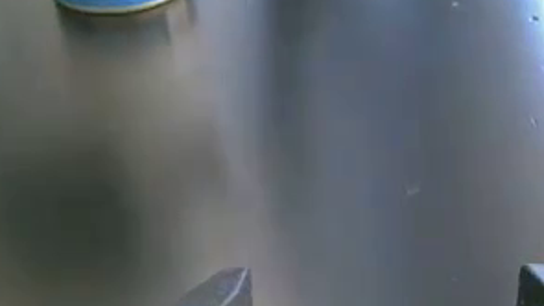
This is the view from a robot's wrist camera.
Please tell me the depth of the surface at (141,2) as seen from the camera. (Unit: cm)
34.7 cm

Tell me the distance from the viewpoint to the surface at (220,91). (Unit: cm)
28.6 cm

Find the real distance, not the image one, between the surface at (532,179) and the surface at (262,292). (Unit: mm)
117 mm

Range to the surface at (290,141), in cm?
25.4 cm

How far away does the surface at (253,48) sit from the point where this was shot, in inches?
12.4 in

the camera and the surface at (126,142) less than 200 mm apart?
no

